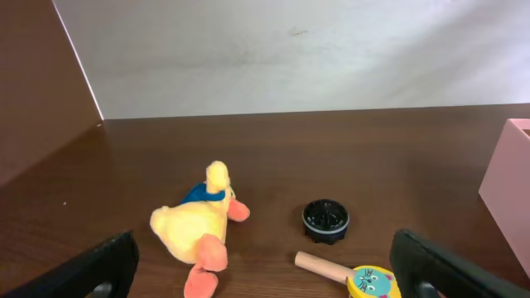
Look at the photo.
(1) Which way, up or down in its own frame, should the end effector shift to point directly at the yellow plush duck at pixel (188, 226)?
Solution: Move down.
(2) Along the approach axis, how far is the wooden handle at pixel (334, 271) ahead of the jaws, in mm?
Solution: 107 millimeters from the fingertips.
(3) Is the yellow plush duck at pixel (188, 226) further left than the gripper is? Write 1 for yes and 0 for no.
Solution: 1
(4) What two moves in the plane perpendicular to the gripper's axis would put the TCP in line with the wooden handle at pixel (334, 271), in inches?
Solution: Go 2.6 inches right and 5.7 inches down.
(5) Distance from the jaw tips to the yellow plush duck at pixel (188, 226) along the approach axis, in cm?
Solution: About 13.5 centimeters.
